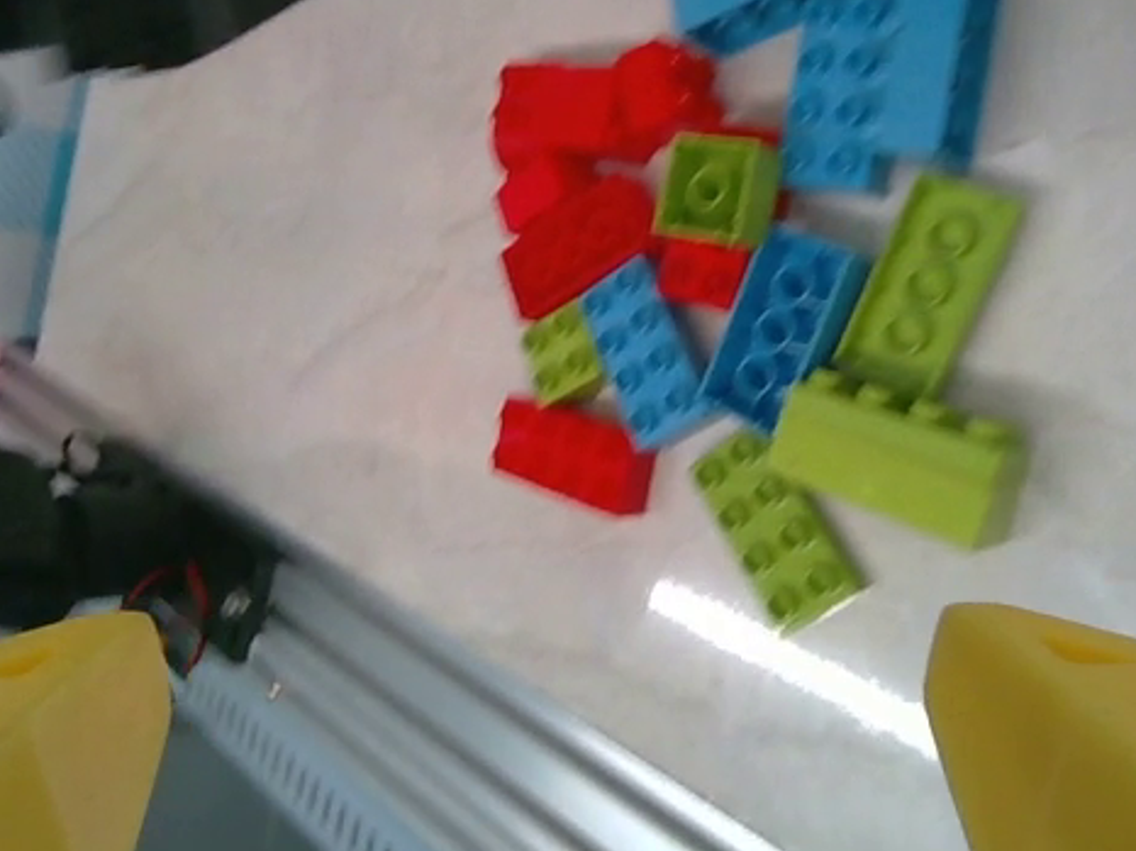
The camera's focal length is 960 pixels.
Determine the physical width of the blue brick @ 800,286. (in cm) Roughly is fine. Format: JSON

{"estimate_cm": 3}

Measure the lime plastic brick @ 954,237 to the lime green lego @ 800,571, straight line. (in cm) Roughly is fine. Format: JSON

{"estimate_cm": 12}

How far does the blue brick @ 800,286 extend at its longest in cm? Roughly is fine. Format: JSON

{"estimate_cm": 6}

